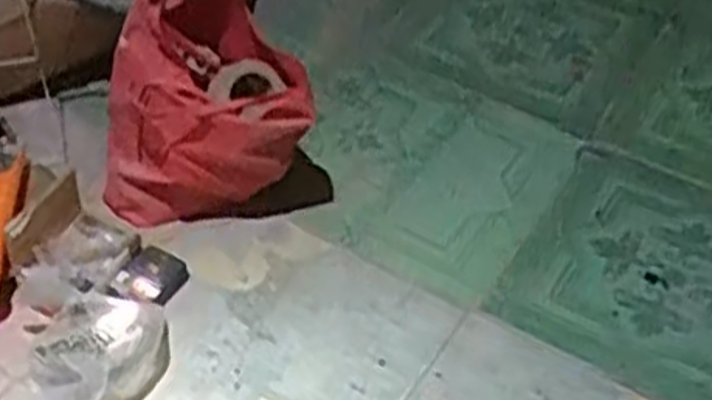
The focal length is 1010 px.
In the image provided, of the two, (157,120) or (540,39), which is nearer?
(157,120)

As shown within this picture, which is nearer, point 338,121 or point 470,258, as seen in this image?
point 470,258

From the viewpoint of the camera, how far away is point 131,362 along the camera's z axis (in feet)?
3.783

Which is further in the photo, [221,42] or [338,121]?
[338,121]

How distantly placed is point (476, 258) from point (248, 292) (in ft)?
0.973

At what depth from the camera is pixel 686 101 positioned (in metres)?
1.499

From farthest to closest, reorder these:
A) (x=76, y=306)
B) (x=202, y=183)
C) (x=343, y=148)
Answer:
(x=343, y=148) > (x=202, y=183) > (x=76, y=306)

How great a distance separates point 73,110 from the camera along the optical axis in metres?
1.510

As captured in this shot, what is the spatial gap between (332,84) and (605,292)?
0.544 metres

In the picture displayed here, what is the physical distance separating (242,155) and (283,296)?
0.613ft

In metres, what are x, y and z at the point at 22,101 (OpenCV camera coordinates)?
(-0.481, -0.142, 1.446)

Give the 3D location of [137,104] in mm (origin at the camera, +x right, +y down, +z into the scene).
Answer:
(-263, -115, 1209)

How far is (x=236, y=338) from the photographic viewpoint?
123.9cm

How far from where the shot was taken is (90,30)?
1.353 meters

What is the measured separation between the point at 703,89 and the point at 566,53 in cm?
23.8

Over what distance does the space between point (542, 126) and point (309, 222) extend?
0.355 meters

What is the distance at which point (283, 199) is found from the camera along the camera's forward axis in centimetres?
133.4

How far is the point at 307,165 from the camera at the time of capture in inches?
57.07

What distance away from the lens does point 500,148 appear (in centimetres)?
142.9

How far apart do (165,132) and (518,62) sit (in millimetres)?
659

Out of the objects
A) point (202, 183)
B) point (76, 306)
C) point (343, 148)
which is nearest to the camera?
point (76, 306)

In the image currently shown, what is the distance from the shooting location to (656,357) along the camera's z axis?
1.207 m

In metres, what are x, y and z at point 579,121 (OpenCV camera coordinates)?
(0.313, -0.110, 1.425)
